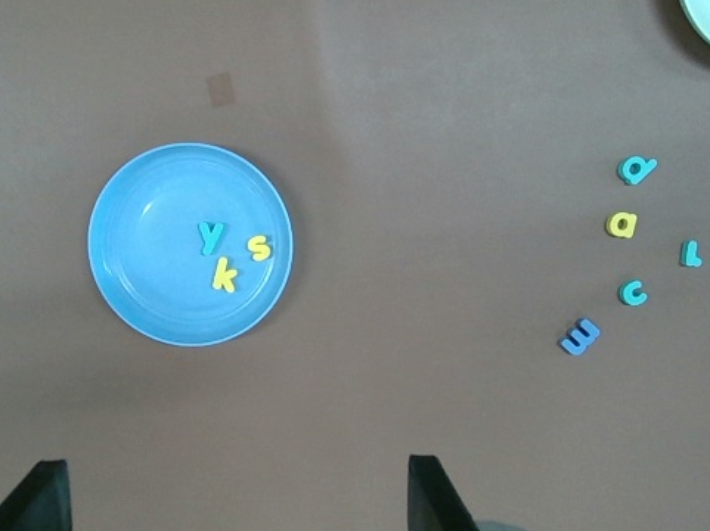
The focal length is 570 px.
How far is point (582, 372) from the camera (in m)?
0.591
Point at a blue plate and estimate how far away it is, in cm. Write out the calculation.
Location: (152, 269)
Opposite edges: (89, 244), (293, 244)
Apparent size = 293 - 89 = 204 px
Physical size ≈ 19.6 cm
Distance = focal length * physical size / apparent size = 570 * 19.6 / 204 = 54.8 cm
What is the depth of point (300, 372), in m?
0.593
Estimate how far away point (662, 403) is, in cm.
59.5
